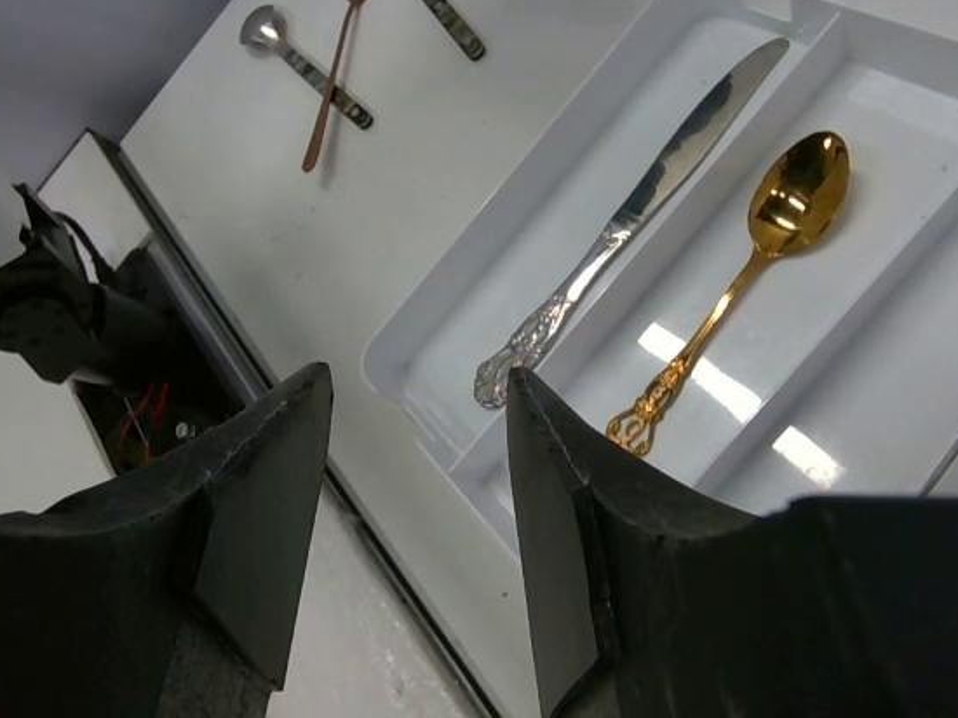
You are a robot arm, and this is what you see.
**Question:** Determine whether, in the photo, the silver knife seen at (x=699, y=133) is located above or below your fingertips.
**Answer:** Above

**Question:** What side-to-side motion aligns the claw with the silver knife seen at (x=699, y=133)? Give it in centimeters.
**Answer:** Right 13.0 centimeters

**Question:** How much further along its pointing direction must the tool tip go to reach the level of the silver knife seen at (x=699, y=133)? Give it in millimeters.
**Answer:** About 194 millimeters

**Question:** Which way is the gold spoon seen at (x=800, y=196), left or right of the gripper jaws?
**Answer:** Right

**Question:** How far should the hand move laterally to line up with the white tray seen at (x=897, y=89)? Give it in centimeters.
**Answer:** Right 20.2 centimeters

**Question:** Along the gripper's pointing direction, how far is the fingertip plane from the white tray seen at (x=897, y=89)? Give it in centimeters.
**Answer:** About 17.6 centimeters

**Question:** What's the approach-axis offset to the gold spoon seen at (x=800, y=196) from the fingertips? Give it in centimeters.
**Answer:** About 13.0 centimeters

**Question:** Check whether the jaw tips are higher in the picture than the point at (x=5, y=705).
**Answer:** Yes

